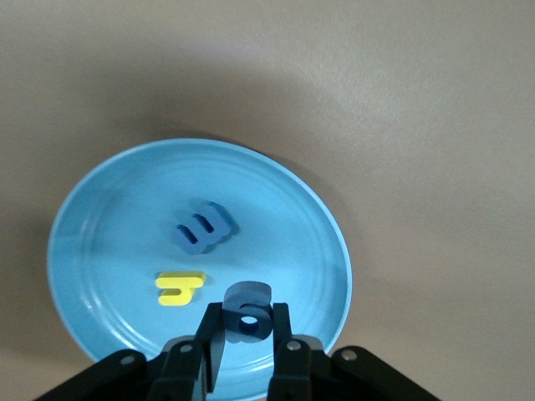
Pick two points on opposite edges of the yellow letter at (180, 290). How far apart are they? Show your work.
True size ≈ 2.4 cm
Opposite edges: (180, 272), (181, 305)
Size in the image = √((181 − 180)² + (305 − 272)²) = 33 px
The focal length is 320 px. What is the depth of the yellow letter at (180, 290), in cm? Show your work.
Distance = focal length × true size / size in the image = 320 × 2.4 / 33 = 23.3 cm
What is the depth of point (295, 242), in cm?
21.7
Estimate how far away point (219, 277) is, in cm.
22.8
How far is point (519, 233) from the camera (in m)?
0.22
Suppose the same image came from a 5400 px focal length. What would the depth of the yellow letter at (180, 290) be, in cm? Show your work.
Distance = focal length × true size / size in the image = 5400 × 2.4 / 33 = 392.7 cm
